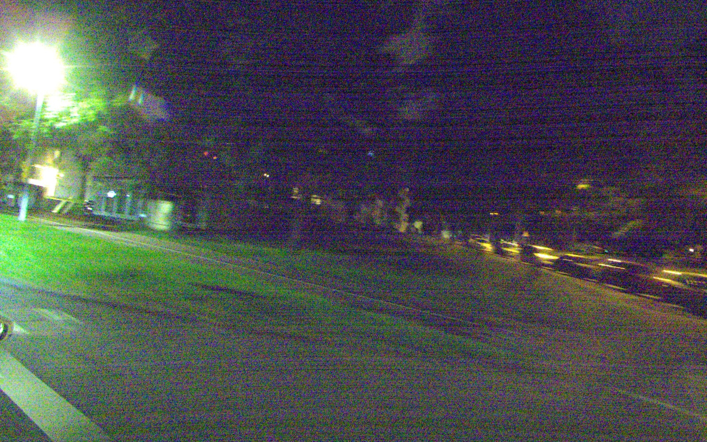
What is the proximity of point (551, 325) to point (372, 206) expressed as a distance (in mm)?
51011

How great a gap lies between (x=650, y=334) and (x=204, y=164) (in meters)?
27.2

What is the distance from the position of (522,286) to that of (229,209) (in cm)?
2355

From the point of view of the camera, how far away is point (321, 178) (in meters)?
13.2

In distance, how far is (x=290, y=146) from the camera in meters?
15.0

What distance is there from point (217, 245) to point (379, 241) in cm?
1494

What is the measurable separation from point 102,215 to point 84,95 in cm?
1391

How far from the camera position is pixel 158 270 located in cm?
700

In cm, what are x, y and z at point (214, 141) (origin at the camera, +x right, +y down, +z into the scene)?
(-521, -318, 1343)

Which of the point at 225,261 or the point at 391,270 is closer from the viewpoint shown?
the point at 225,261

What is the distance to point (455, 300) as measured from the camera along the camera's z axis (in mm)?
9601

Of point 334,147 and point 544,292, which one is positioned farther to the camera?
point 334,147

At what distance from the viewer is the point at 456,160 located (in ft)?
39.2

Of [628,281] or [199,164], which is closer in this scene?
[628,281]

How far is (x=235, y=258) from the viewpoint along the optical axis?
12.6 m

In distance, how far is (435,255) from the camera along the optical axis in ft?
79.4

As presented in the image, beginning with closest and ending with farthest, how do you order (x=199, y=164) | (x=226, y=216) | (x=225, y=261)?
(x=225, y=261) < (x=199, y=164) < (x=226, y=216)

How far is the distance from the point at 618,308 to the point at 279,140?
449 inches

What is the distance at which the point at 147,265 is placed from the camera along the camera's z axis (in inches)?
290

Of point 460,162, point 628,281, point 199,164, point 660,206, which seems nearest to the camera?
point 460,162

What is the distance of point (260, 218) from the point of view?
108ft

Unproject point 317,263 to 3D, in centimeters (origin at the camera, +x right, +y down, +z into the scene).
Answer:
(-137, 114, 1337)

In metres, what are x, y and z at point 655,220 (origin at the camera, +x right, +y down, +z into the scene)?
(27.33, -0.93, 33.07)
